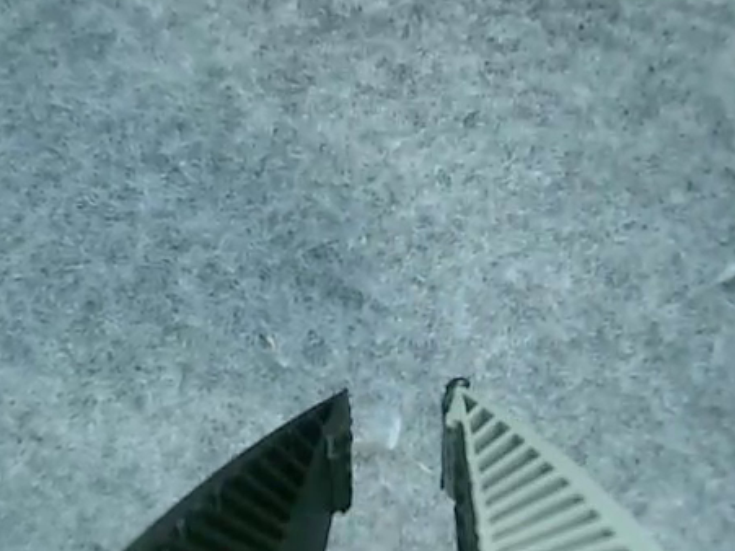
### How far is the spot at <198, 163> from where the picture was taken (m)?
0.157 m

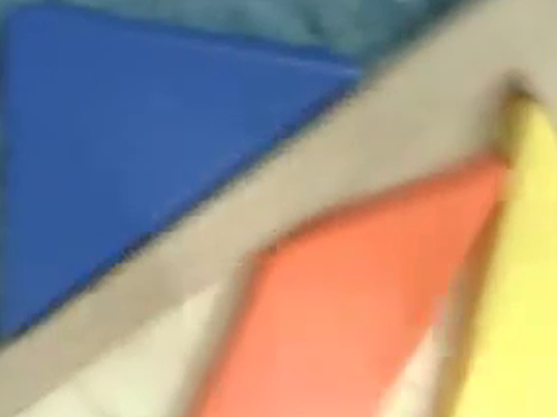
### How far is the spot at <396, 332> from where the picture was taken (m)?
0.127 m

